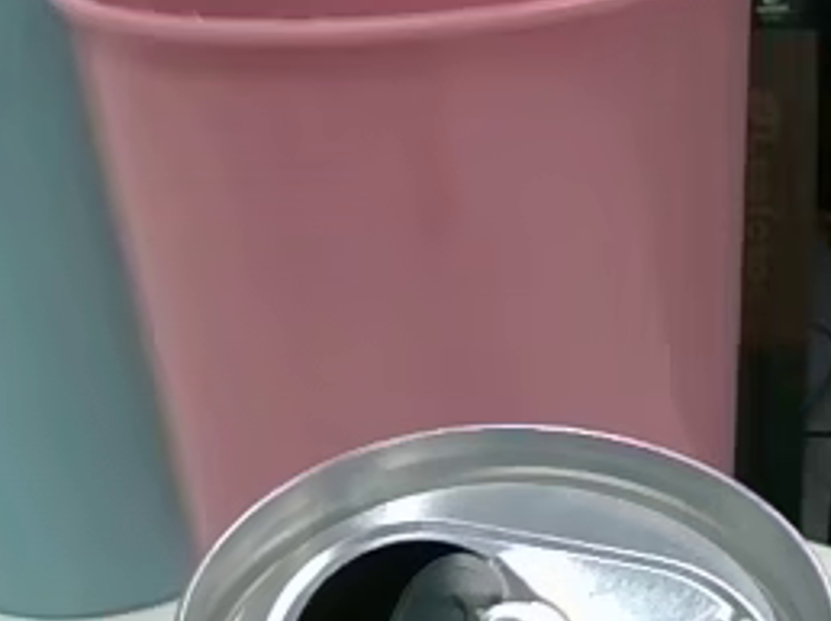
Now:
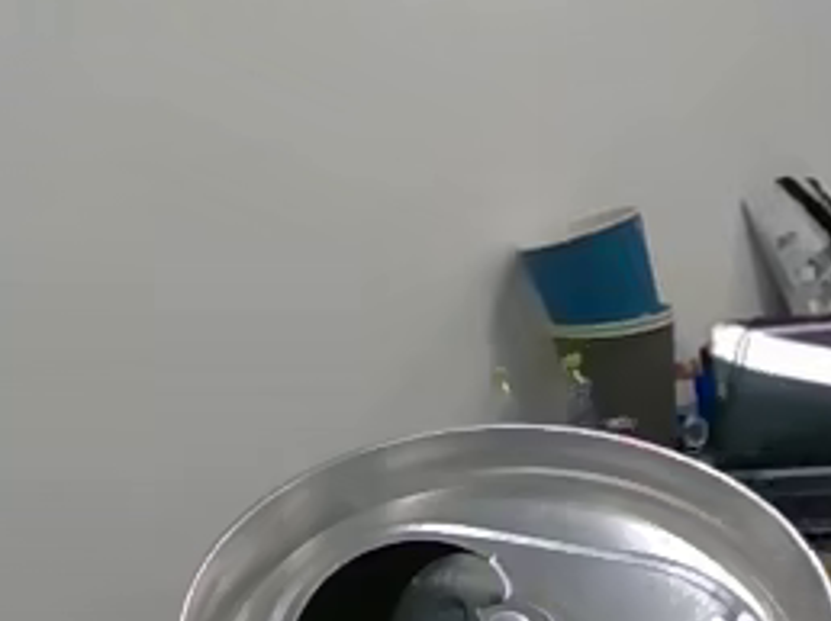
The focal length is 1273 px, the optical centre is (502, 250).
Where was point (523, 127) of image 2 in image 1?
out of view
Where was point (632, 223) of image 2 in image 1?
out of view
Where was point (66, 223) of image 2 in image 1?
out of view
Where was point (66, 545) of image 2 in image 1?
out of view
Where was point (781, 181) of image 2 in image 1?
out of view
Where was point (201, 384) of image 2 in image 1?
out of view
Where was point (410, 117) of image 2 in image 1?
out of view
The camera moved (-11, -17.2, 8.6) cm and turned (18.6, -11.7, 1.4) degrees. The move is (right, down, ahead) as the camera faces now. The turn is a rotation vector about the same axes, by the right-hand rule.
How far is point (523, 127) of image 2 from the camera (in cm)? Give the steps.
Same point in image 1: out of view, so can't triangulate
Depth by eye ≈ 203.4 cm
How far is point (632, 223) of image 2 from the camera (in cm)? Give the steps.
Same point in image 1: out of view, so can't triangulate
Depth by eye ≈ 192.1 cm
